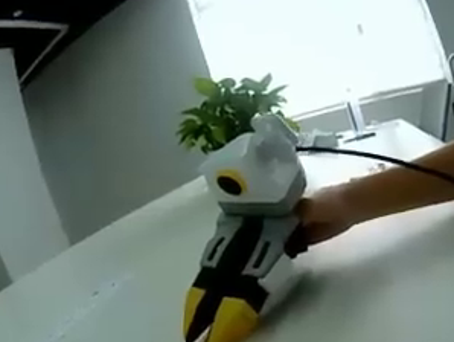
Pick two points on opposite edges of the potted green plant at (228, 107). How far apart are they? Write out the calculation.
Actual span ≈ 33.2 cm
Endpoints: (181, 121), (281, 92)
Apparent span = √((281 - 181)² + (121 - 92)²) = 104 px
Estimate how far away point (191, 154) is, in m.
2.597
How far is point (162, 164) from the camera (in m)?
2.721
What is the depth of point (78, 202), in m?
3.234
